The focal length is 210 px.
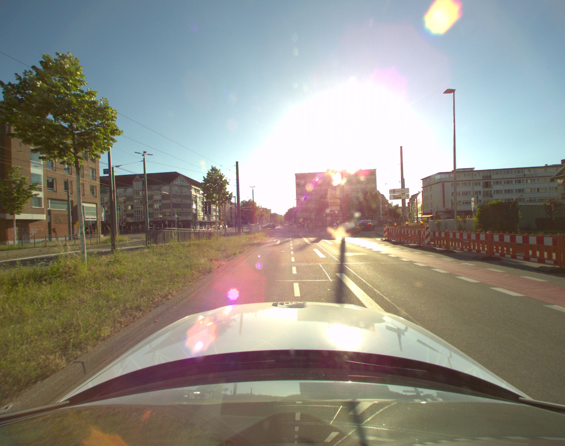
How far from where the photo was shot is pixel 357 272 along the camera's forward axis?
6421 millimetres

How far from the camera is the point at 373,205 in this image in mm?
69302

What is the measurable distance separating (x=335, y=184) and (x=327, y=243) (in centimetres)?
6553

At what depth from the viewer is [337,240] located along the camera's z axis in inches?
684

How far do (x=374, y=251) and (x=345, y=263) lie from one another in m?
3.76

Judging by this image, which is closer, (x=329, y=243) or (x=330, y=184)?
(x=329, y=243)

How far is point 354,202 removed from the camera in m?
69.8

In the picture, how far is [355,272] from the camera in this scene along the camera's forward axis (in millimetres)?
6391

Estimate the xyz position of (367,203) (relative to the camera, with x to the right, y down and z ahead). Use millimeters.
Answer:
(28886, -6472, 75717)

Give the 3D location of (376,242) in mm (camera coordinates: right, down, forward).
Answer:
(6666, 1500, 15670)

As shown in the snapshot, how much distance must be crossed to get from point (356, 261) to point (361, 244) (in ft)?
21.4

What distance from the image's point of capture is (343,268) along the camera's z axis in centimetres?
698

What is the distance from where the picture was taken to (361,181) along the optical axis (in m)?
76.3

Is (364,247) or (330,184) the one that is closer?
(364,247)

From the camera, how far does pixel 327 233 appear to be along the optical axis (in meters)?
28.9

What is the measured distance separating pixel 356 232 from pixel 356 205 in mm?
43195

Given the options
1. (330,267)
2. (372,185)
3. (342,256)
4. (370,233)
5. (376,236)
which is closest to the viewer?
(330,267)

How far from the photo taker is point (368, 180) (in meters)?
75.5

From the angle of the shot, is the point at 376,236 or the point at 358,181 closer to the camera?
the point at 376,236

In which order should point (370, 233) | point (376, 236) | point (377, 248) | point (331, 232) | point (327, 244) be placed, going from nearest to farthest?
point (377, 248) → point (327, 244) → point (376, 236) → point (370, 233) → point (331, 232)

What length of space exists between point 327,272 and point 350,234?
2082cm

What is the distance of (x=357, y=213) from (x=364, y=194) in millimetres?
8201

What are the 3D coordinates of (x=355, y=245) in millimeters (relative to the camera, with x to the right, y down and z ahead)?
(4530, 1537, 13948)
